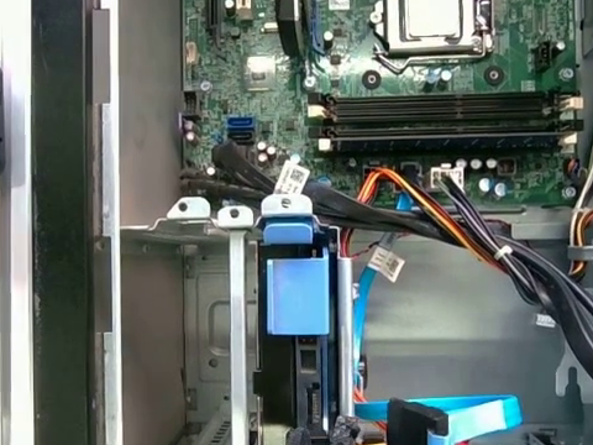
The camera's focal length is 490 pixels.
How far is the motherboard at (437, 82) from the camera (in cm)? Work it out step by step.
Physical size ≈ 24.5 cm
Endpoints: (184, 82), (577, 82)
Size in the image = 577 - 184 = 393 px
Distance from the camera = focal length · physical size / size in the image = 490 · 24.5 / 393 = 30.5 cm
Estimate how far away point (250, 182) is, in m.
0.254
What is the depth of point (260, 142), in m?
0.301
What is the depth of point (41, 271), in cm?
15.6
